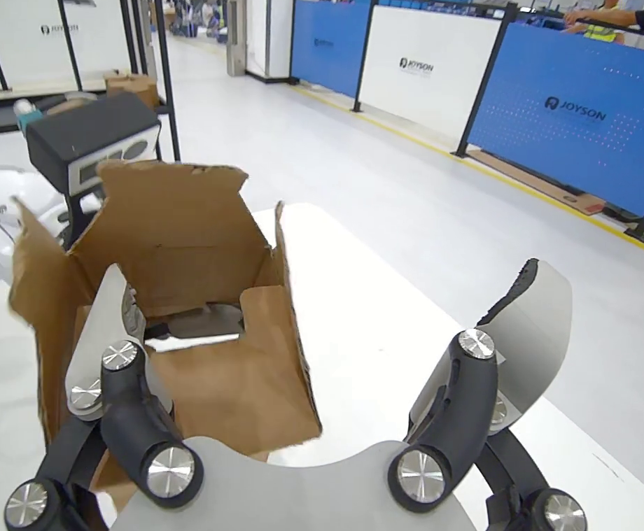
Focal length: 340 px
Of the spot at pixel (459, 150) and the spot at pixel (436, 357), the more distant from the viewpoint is the spot at pixel (459, 150).
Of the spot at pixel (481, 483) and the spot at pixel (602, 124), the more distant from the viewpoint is the spot at pixel (602, 124).
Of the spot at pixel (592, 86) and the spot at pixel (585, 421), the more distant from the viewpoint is the spot at pixel (592, 86).
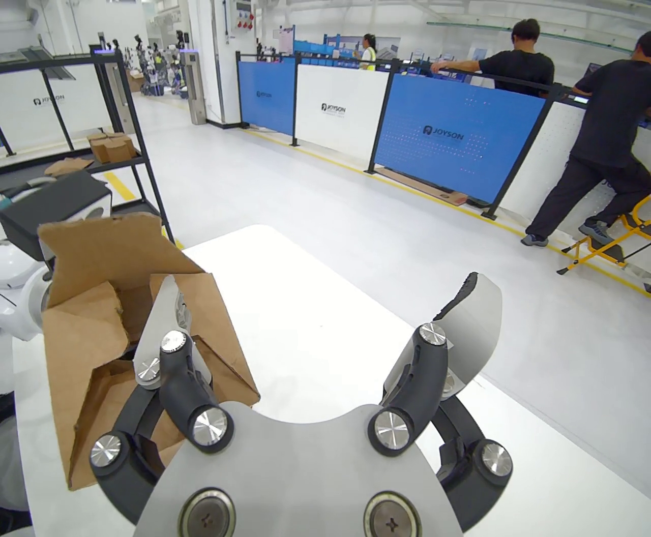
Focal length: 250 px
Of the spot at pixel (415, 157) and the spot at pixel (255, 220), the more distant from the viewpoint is the spot at pixel (415, 157).
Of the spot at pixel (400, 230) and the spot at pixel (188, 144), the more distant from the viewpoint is the spot at pixel (188, 144).
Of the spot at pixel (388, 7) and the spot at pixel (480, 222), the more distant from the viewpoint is the spot at pixel (388, 7).
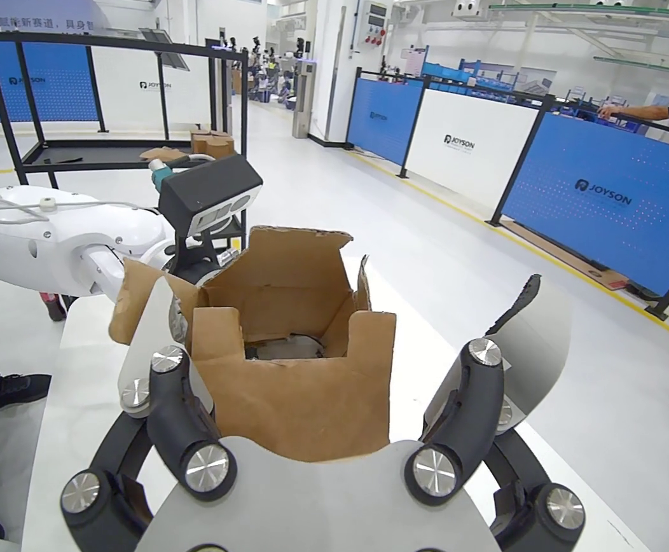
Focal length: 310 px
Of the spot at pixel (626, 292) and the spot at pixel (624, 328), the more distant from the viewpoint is the spot at pixel (626, 292).
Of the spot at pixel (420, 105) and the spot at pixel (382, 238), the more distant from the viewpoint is the spot at pixel (420, 105).
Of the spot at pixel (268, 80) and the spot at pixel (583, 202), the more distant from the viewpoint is the spot at pixel (268, 80).
